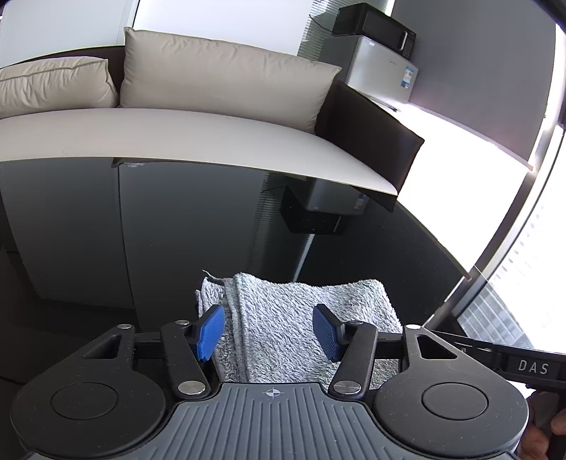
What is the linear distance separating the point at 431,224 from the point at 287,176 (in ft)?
1.068

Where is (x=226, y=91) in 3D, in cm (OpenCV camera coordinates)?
(-18.5, -64.3, 94.3)

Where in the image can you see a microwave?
(377,29)

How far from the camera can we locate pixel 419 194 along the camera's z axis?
4.426 feet

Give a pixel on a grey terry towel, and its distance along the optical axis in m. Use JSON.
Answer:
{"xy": [301, 311], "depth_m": 0.212}

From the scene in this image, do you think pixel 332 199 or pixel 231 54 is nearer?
pixel 332 199

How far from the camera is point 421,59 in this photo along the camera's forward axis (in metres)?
1.125

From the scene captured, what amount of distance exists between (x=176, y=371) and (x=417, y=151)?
2.937 feet

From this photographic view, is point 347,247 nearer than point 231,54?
Yes

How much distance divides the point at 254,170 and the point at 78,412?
17.90 inches

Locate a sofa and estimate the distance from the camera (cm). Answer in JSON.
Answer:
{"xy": [195, 134], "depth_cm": 66.7}

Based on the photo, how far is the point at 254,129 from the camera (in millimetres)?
858

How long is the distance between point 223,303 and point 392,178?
2.745 ft

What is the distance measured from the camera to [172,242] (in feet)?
0.852

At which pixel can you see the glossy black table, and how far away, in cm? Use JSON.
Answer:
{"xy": [159, 230], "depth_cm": 27.0}

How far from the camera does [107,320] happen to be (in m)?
0.171

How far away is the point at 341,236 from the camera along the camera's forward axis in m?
0.352

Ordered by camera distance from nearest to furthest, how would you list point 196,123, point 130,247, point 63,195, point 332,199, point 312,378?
point 312,378
point 130,247
point 63,195
point 332,199
point 196,123

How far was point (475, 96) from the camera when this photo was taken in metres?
0.857

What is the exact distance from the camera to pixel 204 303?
0.203 m

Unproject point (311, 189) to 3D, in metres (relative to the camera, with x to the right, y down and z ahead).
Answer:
(0.068, -0.102, 0.450)
